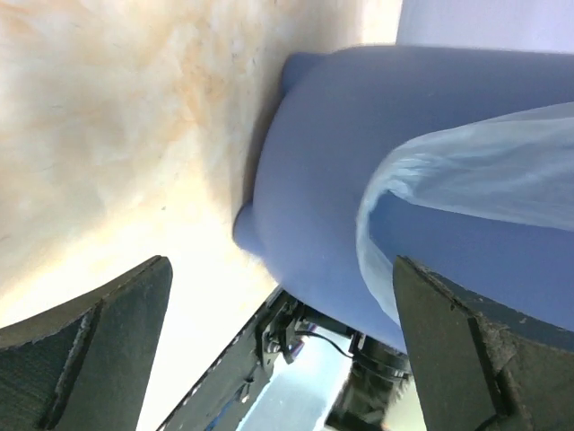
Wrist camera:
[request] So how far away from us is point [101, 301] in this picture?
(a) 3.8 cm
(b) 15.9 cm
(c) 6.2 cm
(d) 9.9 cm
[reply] d
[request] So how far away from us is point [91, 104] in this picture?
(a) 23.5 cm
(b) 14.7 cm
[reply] b
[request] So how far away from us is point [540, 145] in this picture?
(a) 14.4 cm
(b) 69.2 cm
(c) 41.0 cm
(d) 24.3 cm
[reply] a
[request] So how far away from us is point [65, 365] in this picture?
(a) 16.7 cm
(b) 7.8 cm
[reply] b
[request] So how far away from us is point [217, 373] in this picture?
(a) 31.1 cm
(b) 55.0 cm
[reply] a
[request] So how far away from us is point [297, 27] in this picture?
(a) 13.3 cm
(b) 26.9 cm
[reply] b
